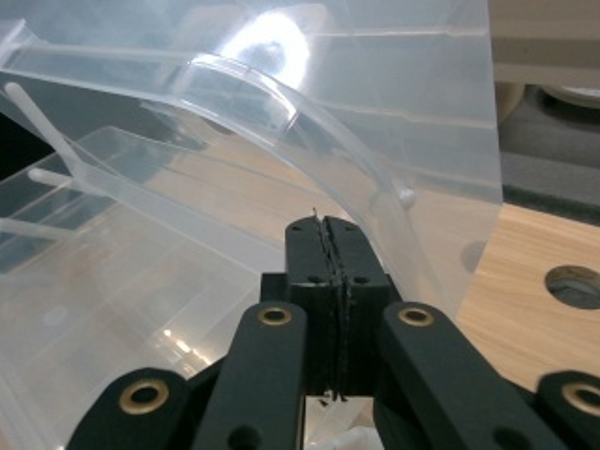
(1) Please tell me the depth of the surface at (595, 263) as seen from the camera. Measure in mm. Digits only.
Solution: 365
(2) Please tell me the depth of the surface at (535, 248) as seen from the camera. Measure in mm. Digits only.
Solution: 391
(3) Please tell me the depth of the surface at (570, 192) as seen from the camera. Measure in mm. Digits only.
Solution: 1309
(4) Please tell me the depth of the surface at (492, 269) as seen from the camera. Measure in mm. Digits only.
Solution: 381
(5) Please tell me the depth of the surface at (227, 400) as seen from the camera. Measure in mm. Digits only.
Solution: 52
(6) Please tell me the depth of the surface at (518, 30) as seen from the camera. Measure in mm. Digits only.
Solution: 1181
